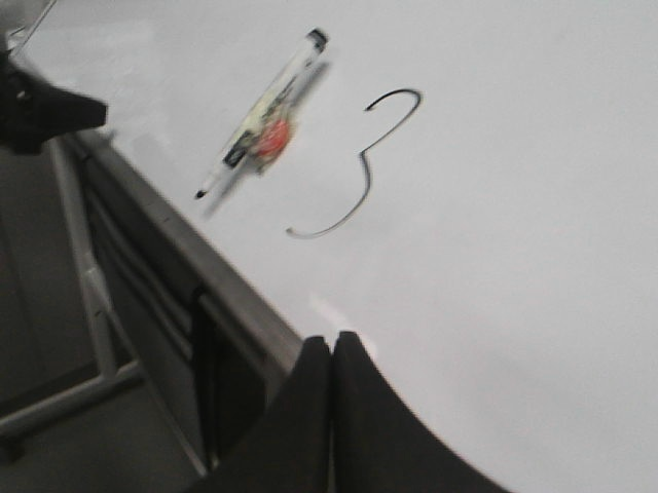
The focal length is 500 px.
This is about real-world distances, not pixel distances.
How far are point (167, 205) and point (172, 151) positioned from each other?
6.4 centimetres

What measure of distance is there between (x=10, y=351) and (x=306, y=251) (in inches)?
44.65

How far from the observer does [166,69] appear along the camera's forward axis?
1.713ft

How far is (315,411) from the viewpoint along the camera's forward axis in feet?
0.263

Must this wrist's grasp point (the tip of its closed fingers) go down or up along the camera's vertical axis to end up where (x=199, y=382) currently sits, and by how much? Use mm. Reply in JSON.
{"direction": "down", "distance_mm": 129}

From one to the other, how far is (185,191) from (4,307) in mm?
923

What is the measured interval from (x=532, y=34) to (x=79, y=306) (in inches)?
46.44

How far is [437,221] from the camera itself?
0.864 feet

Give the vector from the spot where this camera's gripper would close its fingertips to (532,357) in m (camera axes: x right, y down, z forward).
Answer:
(0.083, 0.020, 0.097)

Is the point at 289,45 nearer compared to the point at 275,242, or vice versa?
the point at 275,242

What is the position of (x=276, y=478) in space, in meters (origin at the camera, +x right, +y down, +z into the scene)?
(-0.007, 0.030, 0.062)

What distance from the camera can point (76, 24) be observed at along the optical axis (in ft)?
2.456

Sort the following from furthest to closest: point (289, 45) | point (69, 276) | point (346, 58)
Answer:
point (69, 276) > point (289, 45) > point (346, 58)

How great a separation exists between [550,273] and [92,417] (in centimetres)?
133.1

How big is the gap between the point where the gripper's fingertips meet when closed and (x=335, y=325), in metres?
0.156

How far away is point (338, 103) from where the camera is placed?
1.129 ft

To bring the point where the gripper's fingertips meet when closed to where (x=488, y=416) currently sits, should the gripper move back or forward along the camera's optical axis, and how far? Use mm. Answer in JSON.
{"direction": "forward", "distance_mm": 99}

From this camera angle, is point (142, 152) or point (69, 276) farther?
point (69, 276)

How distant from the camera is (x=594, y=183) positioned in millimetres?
229

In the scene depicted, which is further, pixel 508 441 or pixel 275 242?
pixel 275 242

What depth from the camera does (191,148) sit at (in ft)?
1.399

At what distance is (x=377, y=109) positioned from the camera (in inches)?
12.61

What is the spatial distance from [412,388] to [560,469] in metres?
0.068

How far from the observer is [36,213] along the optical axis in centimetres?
102.1

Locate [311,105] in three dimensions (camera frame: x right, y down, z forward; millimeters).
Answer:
(-16, -93, 360)

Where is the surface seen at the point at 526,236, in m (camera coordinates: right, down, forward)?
(0.090, 0.000, 0.235)

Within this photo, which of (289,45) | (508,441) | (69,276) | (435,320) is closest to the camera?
(508,441)
